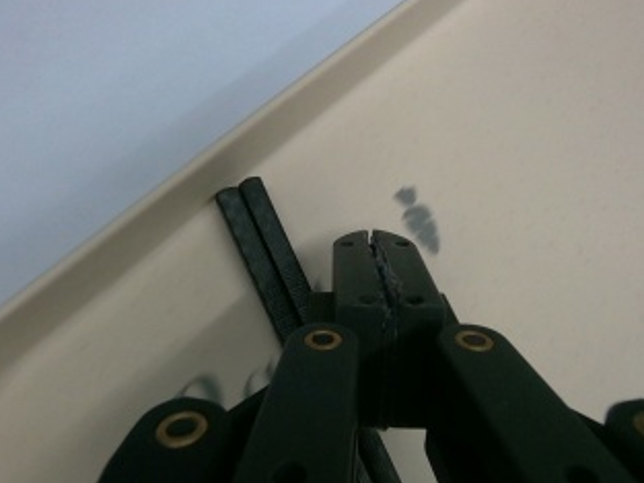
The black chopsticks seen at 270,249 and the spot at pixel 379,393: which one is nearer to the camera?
The spot at pixel 379,393.
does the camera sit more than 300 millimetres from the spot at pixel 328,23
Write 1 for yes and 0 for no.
0
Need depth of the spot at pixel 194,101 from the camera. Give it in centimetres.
13.3 centimetres.
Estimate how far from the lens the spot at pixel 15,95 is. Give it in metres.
0.127 metres.
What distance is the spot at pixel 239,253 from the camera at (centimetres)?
11.8 centimetres.
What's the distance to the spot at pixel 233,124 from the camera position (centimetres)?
13.2 centimetres.
